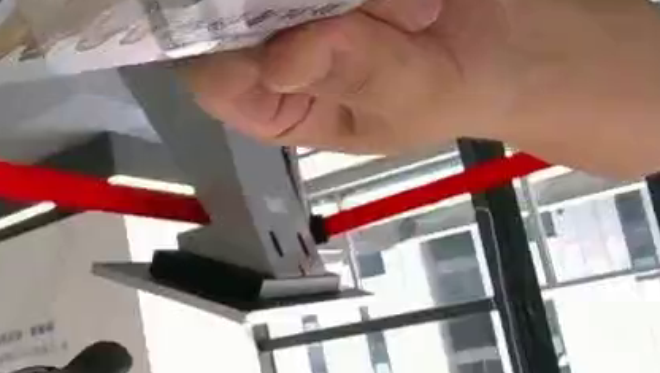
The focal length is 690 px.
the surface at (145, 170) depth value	324 centimeters
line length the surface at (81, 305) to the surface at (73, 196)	246 centimeters
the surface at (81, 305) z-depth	317 centimeters
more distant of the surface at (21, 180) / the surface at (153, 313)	the surface at (153, 313)
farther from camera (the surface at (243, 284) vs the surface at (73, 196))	the surface at (243, 284)
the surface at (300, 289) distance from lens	116 centimeters
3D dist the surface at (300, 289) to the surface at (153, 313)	209 centimeters
